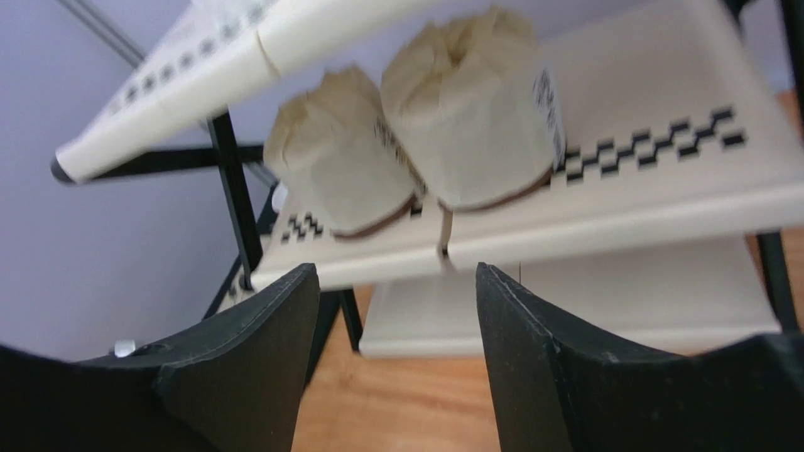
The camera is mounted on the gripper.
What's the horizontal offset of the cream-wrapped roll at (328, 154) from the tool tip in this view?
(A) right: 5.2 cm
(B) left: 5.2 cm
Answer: (B)
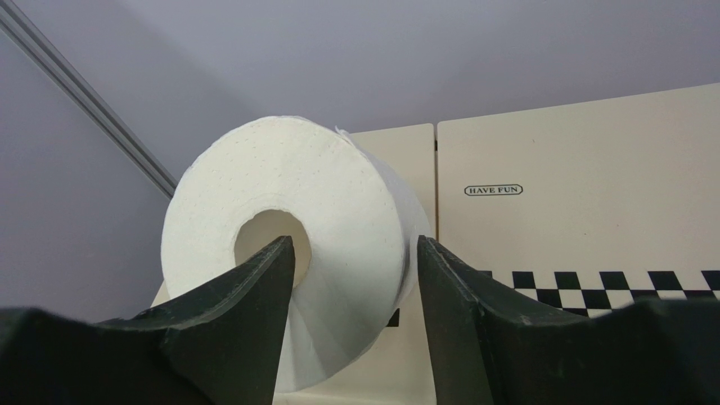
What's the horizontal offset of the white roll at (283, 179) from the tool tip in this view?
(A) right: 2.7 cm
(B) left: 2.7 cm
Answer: (B)
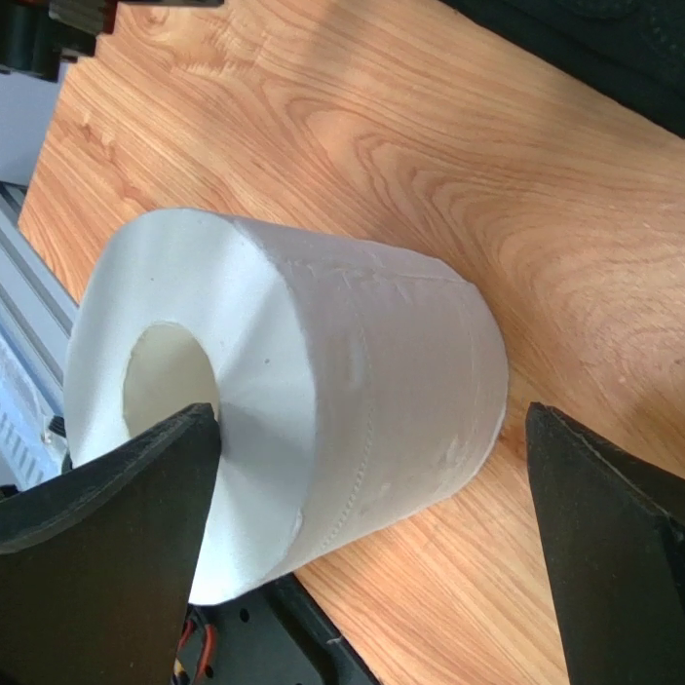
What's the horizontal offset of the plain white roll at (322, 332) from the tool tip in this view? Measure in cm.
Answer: left: 1.0 cm
